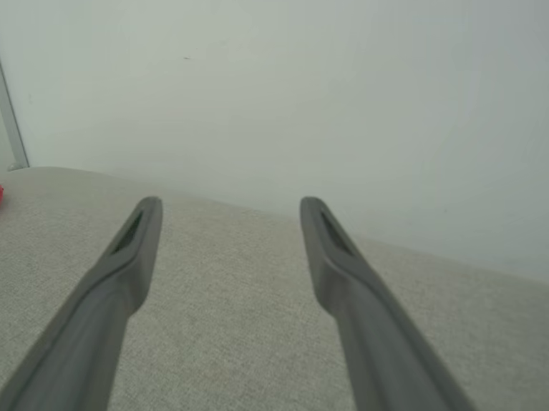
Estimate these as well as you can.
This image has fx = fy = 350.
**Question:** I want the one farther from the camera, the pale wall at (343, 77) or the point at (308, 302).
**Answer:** pale wall at (343, 77)

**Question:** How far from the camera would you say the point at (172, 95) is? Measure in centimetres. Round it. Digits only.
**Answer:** 62

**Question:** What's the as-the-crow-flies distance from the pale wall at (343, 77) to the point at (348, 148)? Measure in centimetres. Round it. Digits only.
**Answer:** 10

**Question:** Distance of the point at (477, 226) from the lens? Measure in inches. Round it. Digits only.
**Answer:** 20

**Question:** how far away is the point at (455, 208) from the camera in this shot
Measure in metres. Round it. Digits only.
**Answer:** 0.50

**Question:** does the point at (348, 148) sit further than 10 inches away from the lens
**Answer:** yes

